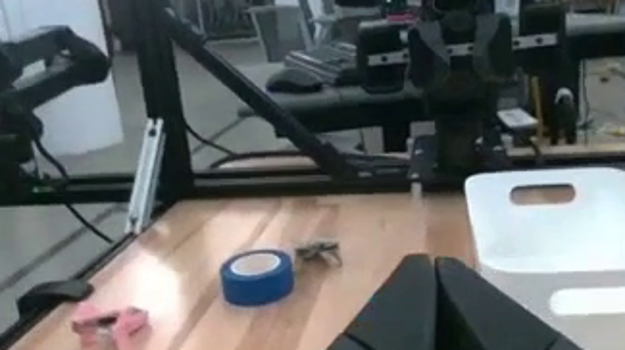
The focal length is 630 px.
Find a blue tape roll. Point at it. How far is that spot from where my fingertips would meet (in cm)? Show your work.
Where the fingertips would meet: pixel (436, 284), depth ≈ 10.9 cm
Blue tape roll: pixel (254, 274), depth ≈ 52.4 cm
Ahead = object depth − fingertip depth = 52.4 − 10.9 = 41.5 cm
Right of the fingertips ≈ -11.1 cm
Down from the fingertips ≈ 6.2 cm
Total distance = √(ahead² + right² + down²) = √(41.5² + (-11.1)² + 6.2²) = 43.4 cm
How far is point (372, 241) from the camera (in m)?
0.637
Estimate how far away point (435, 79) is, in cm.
56.8
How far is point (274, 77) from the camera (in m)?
1.169
